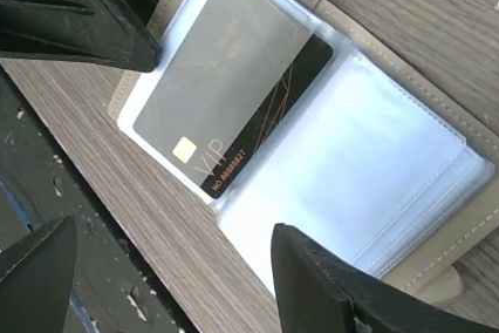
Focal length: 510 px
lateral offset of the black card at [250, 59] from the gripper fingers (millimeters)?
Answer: 31 millimeters right
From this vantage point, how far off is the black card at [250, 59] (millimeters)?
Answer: 202 millimeters
